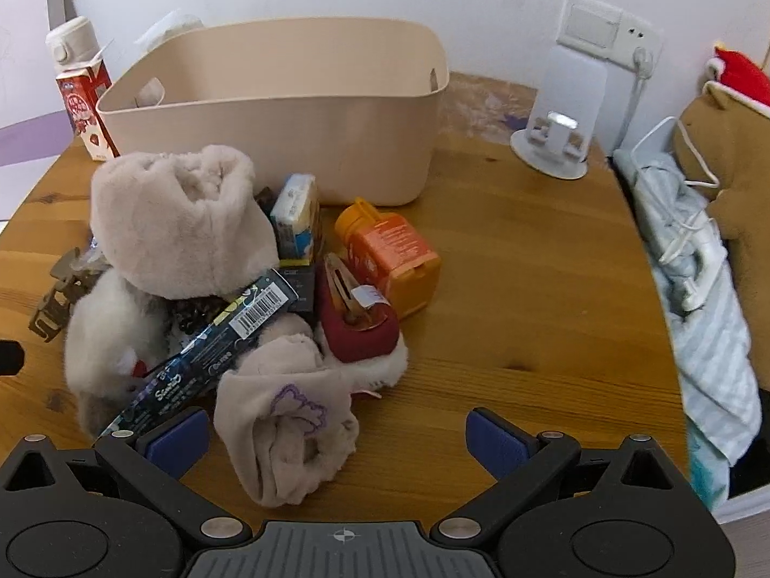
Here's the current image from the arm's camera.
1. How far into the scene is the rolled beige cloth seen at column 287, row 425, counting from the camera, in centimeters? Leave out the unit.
19.4
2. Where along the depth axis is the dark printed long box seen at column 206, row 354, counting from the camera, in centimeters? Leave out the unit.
22.1
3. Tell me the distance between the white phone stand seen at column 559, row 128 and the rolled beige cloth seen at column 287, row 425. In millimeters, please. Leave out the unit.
369
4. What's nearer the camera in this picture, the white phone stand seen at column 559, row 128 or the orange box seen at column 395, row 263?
orange box
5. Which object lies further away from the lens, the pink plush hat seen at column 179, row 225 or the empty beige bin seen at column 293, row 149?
empty beige bin
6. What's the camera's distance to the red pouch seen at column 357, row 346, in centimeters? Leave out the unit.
23.0
